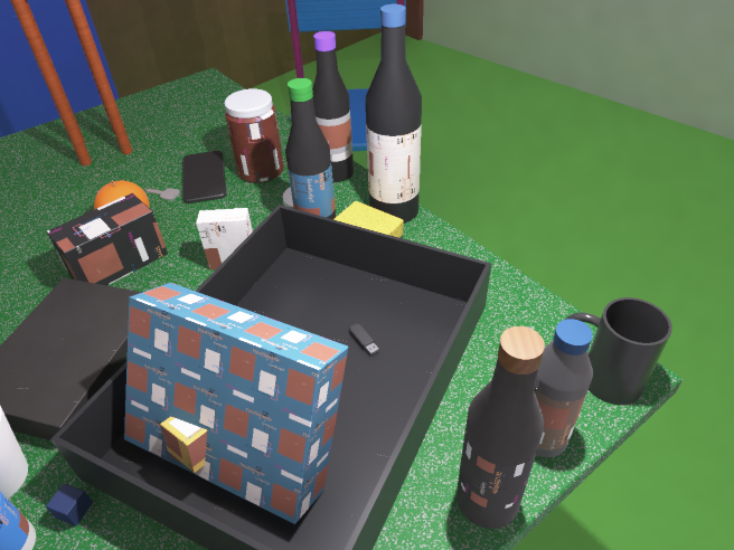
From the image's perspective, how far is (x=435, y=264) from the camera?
73.5 centimetres

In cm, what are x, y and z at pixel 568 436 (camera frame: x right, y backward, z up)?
(19.9, -58.0, -15.9)

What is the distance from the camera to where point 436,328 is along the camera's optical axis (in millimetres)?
724

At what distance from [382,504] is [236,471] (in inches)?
5.41

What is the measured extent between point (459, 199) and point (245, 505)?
2066 millimetres

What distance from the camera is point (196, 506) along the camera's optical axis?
1.860ft

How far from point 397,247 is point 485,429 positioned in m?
0.334

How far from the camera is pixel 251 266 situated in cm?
77.1

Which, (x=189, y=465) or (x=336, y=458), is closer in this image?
(x=189, y=465)

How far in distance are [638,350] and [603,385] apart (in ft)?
0.227

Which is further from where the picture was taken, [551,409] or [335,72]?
[335,72]

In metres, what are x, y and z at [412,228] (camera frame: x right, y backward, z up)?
(0.067, -0.872, 0.069)

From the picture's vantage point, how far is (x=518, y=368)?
406mm

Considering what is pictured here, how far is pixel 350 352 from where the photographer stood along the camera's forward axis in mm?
700

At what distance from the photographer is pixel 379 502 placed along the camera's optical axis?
0.508 m

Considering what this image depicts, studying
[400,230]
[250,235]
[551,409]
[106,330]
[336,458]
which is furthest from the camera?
[400,230]

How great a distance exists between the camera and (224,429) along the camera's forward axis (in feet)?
1.755
